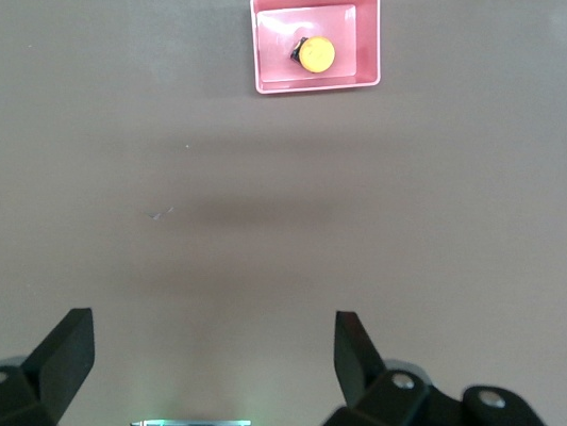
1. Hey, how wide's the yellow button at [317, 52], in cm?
Just about 3.9 centimeters.
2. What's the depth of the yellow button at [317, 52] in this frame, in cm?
I'd say 45.4 centimeters.
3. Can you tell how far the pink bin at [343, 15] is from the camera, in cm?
Close to 52.1 centimeters.
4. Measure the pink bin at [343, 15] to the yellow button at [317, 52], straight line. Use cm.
Roughly 10.4 centimeters in a straight line.
